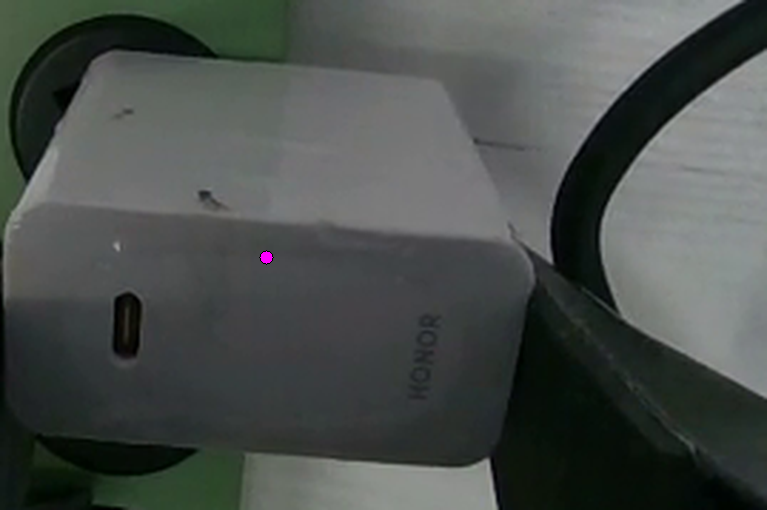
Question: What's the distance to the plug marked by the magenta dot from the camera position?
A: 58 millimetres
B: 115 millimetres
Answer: B

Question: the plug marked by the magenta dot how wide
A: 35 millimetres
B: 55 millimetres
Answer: B

